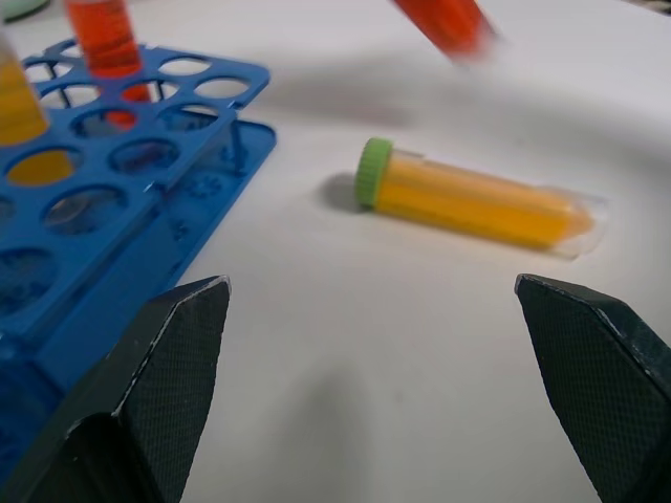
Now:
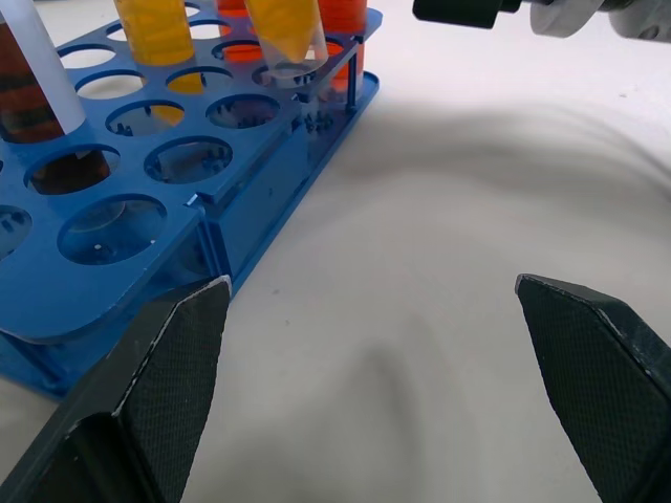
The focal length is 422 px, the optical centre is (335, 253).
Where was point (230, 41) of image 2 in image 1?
[97, 108]
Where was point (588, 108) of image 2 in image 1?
[482, 161]
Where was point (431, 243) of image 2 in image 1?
[306, 332]
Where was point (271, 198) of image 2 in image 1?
[123, 299]
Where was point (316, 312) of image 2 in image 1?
hidden
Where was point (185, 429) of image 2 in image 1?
on the gripper
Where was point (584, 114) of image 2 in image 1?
[478, 169]
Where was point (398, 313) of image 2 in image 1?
[261, 423]
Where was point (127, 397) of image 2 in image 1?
on the gripper
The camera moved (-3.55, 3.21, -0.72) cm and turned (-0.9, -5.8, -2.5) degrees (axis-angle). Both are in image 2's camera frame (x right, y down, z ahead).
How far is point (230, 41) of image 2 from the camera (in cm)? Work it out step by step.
In image 1: (97, 108)
Lens distortion: small
Corrected for the turn = (97, 108) rotated by (0.9, 5.8, 2.5) degrees = (156, 99)
Disparity in x = 156 - 230 = -74 px
Pixels from centre = 156 - 335 = -179 px
Depth = (focal length × move right - pixels from centre × move ahead) / disparity = (422 × (-3.55) - (-179) × (-0.72)) / (-74) = (-1498.1 - 128.88) / (-74) = -1626.98 / (-74) = 22.0 cm
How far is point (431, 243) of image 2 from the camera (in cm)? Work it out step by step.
In image 1: (306, 332)
Lens distortion: small
Corrected for the turn = (306, 332) rotated by (0.9, 5.8, 2.5) degrees = (346, 325)
Disparity in x = 346 - 431 = -85 px
Pixels from centre = 346 - 335 = 11 px
Depth = (focal length × move right - pixels from centre × move ahead) / disparity = (422 × (-3.55) - 11 × (-0.72)) / (-85) = (-1498.1 - (-7.92)) / (-85) = -1490.18 / (-85) = 17.5 cm
